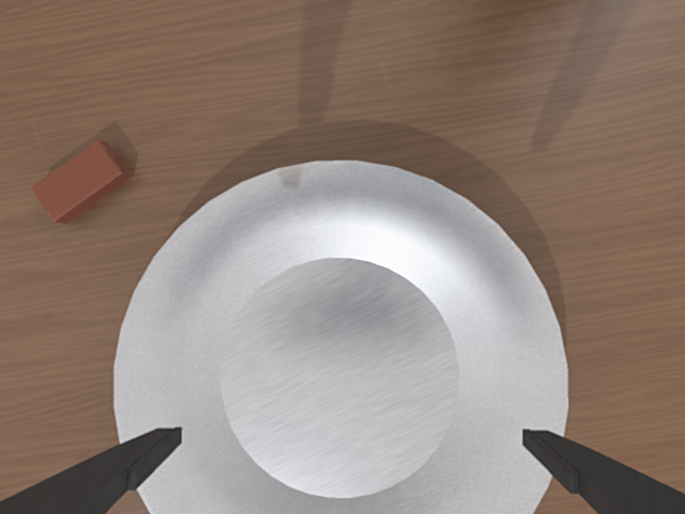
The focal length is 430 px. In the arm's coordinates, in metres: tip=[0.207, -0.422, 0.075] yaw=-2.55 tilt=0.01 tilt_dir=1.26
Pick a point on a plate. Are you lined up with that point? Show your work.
Plate: pixel (341, 352)
Going straight down, the gripper lands at: (352, 366)
Gap right in the picture ≈ -0.005 m
Gap up in the picture ≈ 0.007 m
Picture right, in the arm's axes = (cos(yaw), sin(yaw)) = (cos(-2.55), sin(-2.55)) = (-0.830, -0.558)
Picture up, in the arm's axes = (-sin(yaw), cos(yaw)) = (0.558, -0.830)
Move = gap right · picture right + gap up · picture up = -0.005 · (-0.830, -0.558) + 0.007 · (0.558, -0.830) = (0.008, -0.003) m
Target = tip + move = (0.207, -0.422) + (0.008, -0.003) = (0.215, -0.425) m
Length of the move = √(0.008² + (-0.003)²) = 0.009 m
Lined up (within 0.02 m)? 0.009 < 0.02, so yes
